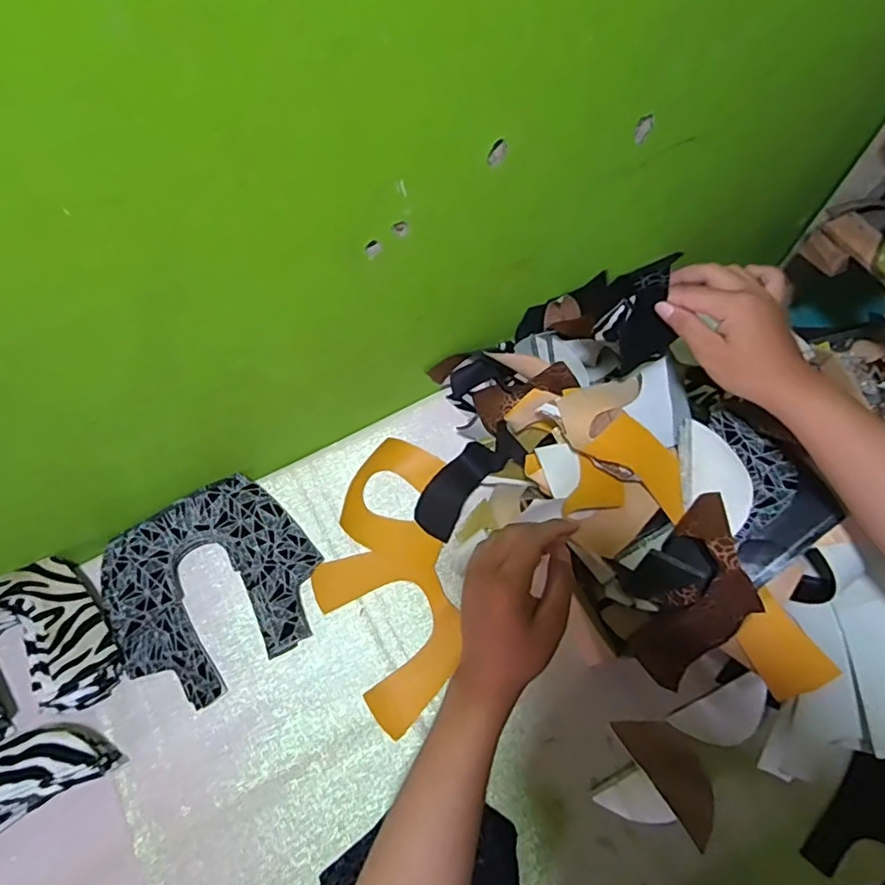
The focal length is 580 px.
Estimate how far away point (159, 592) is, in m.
0.55
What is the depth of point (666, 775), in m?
0.52
